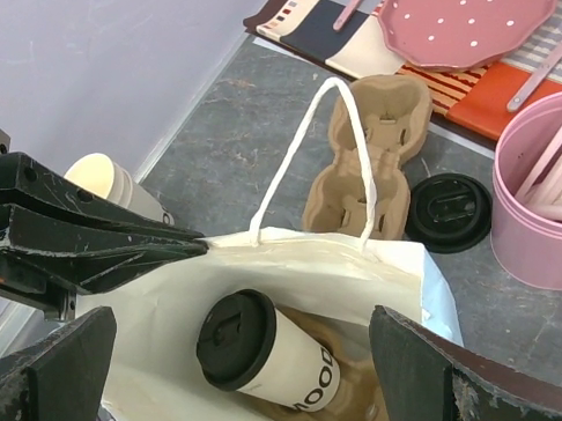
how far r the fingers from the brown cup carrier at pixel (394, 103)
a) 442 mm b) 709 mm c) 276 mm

a

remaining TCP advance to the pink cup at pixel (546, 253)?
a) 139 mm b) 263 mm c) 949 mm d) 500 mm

a

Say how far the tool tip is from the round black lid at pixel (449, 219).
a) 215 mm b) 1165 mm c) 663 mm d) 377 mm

d

